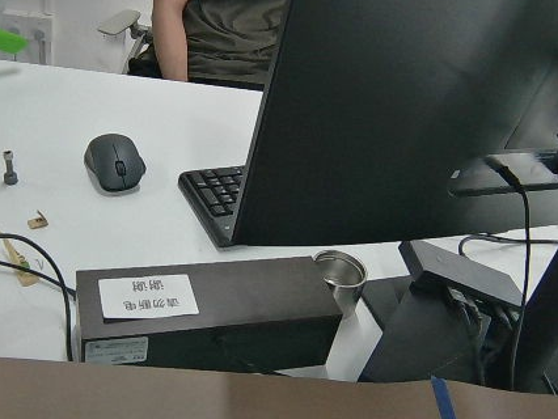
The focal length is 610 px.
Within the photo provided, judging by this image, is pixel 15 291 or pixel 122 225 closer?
pixel 15 291

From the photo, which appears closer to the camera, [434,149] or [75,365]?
[75,365]

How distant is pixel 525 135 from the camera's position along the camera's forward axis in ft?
1.638

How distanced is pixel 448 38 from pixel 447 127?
75mm

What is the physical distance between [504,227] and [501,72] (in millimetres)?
184

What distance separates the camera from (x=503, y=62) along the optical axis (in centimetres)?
43.9

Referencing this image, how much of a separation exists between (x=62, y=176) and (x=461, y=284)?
0.483 meters

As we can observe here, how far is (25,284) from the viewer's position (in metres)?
0.584

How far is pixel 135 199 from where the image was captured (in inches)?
28.83

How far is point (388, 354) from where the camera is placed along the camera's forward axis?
558mm

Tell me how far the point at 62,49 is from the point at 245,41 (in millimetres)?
1077

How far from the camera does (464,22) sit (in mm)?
406

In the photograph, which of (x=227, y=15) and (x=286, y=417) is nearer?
(x=286, y=417)

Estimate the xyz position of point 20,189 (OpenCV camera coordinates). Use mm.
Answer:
(-310, -24, 704)

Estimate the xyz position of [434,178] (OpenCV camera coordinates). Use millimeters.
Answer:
(123, -25, 497)

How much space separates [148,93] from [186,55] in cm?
48.9

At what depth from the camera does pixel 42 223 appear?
2.160 ft

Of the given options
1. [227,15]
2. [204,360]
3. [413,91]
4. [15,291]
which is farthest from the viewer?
[227,15]

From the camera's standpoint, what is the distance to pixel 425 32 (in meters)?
0.400

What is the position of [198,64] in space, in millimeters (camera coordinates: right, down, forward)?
(-191, -344, 1425)

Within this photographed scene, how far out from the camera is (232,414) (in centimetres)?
39.6

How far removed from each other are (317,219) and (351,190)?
0.117ft

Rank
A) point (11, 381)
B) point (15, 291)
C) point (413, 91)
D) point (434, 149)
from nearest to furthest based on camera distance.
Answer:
point (11, 381), point (413, 91), point (434, 149), point (15, 291)
